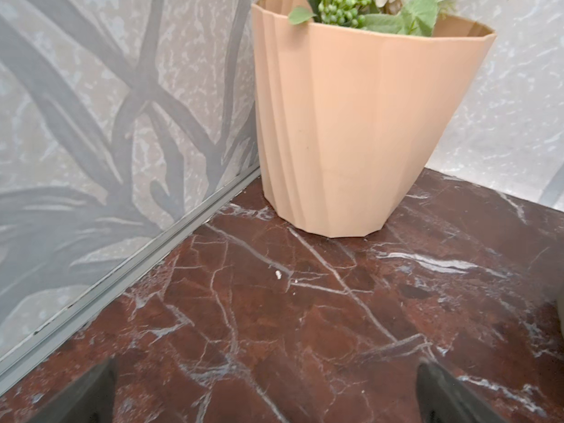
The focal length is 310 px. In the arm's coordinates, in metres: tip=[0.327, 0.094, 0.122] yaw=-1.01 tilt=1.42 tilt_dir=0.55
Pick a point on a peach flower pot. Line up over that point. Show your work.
Peach flower pot: pixel (349, 123)
Spot straight below the gripper: below the picture
Error right in the picture: about 0.063 m
Error up in the picture: about 0.170 m
Picture right, in the arm's axes = (cos(yaw), sin(yaw)) = (cos(-1.01), sin(-1.01)) = (0.532, -0.847)
Picture up, in the arm's axes = (-sin(yaw), cos(yaw)) = (0.847, 0.532)
Move = error right * picture right + error up * picture up = 0.063 * (0.532, -0.847) + 0.170 * (0.847, 0.532) = (0.178, 0.037) m
Target = tip + move = (0.327, 0.094) + (0.178, 0.037) = (0.505, 0.131) m
Distance to move = sqrt(0.178^2 + 0.037^2) = 0.182 m
Lined up before moving (within 0.02 m)? 0.182 >= 0.02, so no
